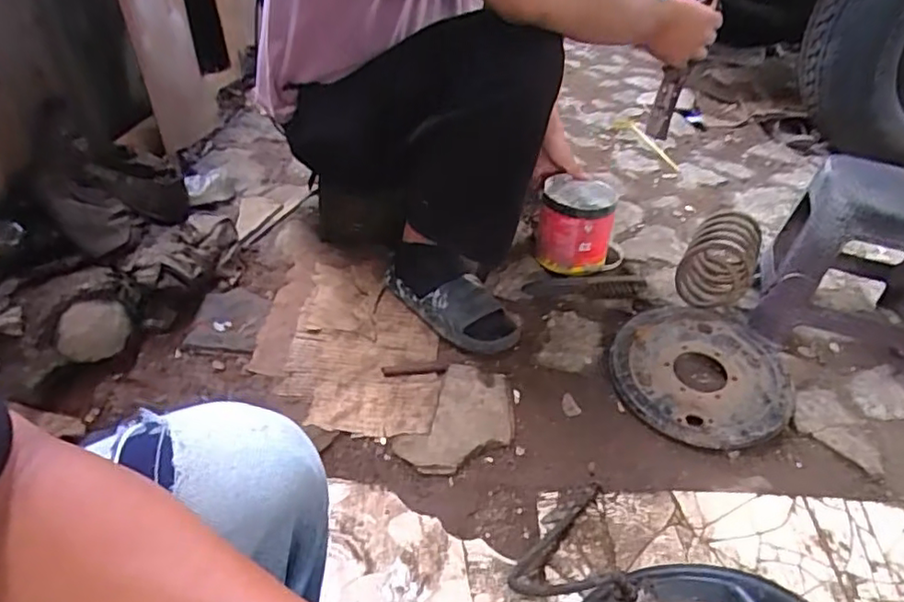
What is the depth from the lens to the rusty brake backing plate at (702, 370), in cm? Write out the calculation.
Edge pixels: (611, 378), (790, 379)
Physical size parallel to the image plane ≈ 31.0 cm
Apparent size = √((790 - 611)² + (379 - 378)²) = 179 px
Focal length ≈ 620 px
Depth = focal length × physical size / apparent size = 620 × 31.0 / 179 = 107.4 cm
